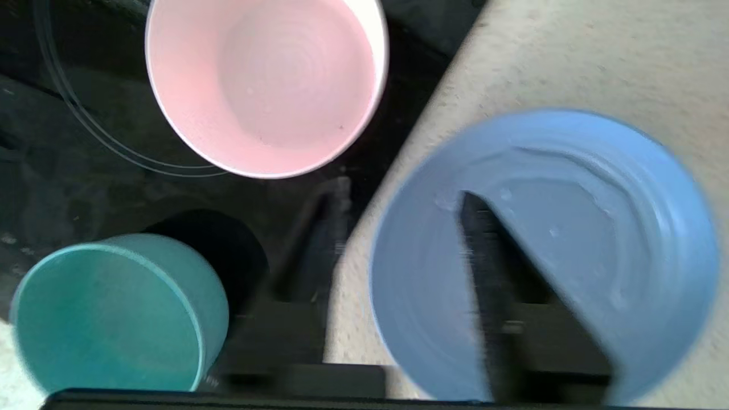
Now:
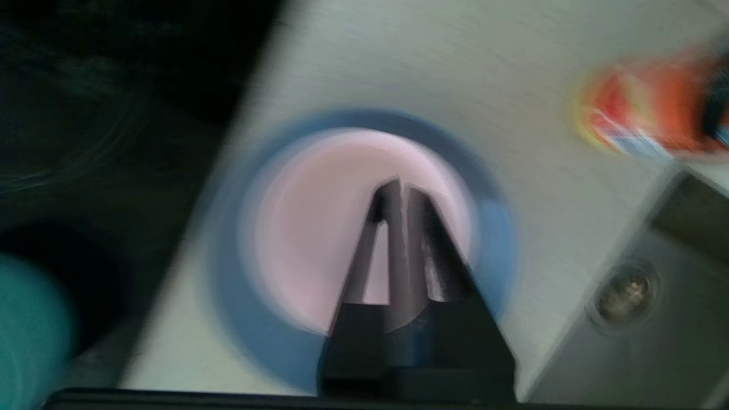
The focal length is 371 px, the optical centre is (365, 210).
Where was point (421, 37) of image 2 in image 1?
[618, 32]
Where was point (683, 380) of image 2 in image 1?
out of view
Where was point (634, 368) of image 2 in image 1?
out of view
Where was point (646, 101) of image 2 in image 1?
out of view
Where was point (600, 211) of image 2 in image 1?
out of view
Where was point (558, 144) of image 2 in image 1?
out of view
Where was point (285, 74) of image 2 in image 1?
[472, 67]
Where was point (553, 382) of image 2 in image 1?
out of view
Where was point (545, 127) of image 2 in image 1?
out of view
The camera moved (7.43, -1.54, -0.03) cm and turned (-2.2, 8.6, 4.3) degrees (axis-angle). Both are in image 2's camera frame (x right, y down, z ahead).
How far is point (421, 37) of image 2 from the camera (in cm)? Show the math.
Same point in image 1: (618, 32)
Lens distortion: small
Without the rotation = (618, 32) rotated by (2.2, -8.6, -4.3) degrees = (534, 14)
Parallax in x = 534 - 421 = 113 px
Pixels from centre = 534 - 365 = 169 px
Depth = (focal length * move right - pixels from centre * move ahead) / parallax = (371 * 7.43 - 169 * (-0.03)) / 113 = (2756.53 - (-5.07)) / 113 = 2761.6 / 113 = 24.4 cm
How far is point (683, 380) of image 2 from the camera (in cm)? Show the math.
Same point in image 1: out of view, so can't triangulate
Depth ≈ 58.9 cm
